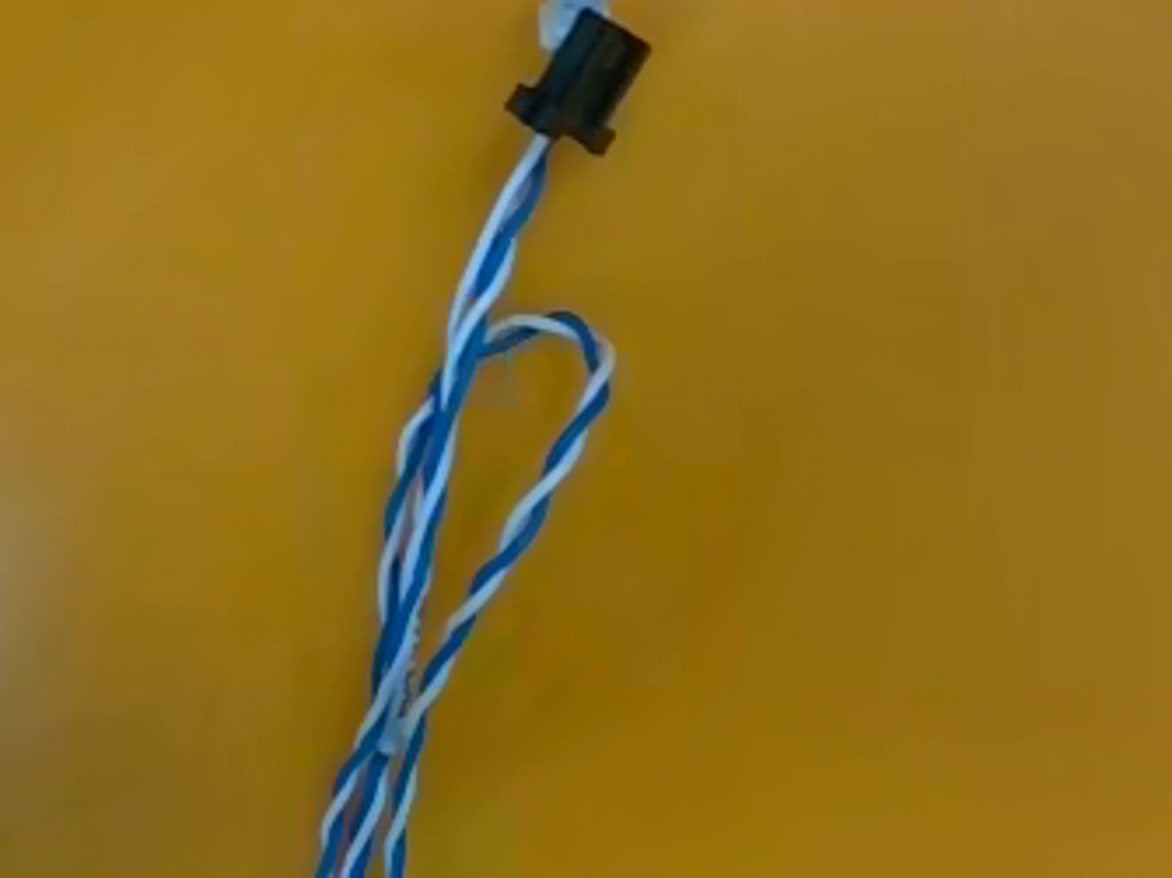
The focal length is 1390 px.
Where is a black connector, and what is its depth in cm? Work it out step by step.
Pixel: (592, 64)
Edges: (551, 138), (610, 19)
Apparent size = √((610 - 551)² + (138 - 19)²) = 133 px
Real size ≈ 1.0 cm
Depth = focal length · real size / apparent size = 1390 · 1.0 / 133 = 10.5 cm
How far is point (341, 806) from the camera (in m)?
0.141
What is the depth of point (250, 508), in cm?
13.3
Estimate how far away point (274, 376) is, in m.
0.129
